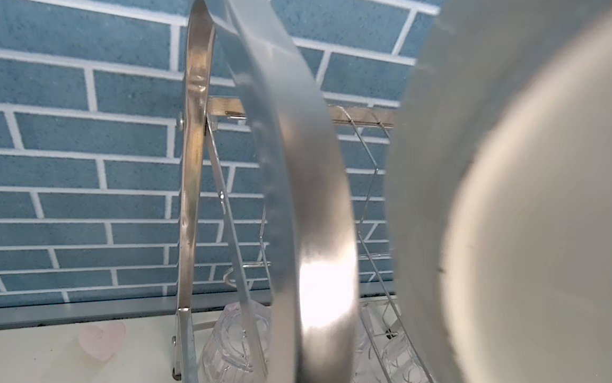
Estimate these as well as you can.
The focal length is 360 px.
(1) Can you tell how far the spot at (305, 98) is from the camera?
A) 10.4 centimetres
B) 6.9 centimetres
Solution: B)
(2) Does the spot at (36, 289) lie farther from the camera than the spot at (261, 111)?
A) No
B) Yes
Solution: B)
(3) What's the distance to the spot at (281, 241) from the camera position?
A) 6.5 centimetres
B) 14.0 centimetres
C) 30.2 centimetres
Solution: A)
